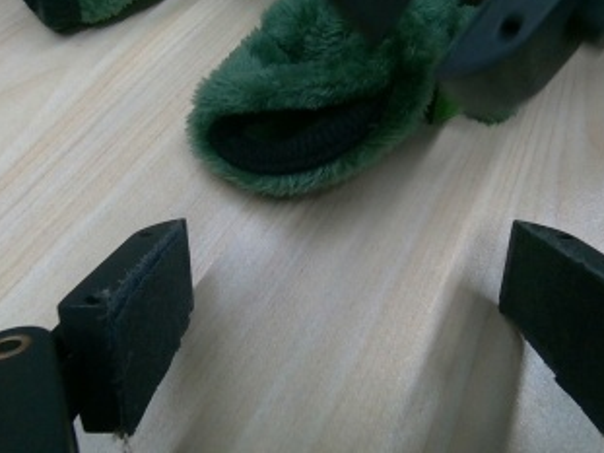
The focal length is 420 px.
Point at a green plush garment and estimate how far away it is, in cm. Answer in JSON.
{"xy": [311, 100], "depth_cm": 10.3}
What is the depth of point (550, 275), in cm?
7.4
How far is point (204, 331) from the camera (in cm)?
10.2
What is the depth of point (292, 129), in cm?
11.1
